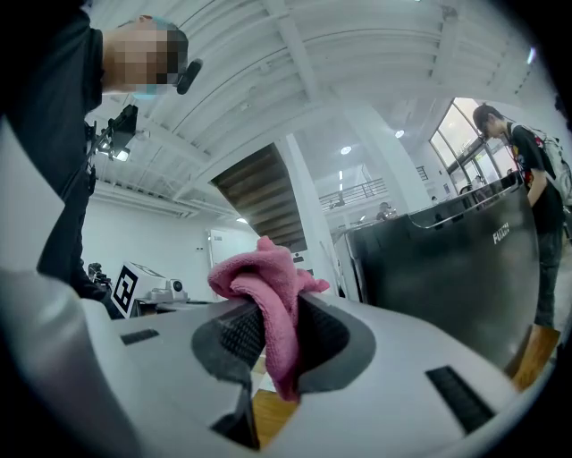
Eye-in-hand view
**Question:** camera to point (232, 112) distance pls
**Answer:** 4 feet.

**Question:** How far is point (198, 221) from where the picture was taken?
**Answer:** 10 feet.

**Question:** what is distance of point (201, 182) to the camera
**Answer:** 7 feet.

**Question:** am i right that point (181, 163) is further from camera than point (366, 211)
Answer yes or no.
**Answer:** No.

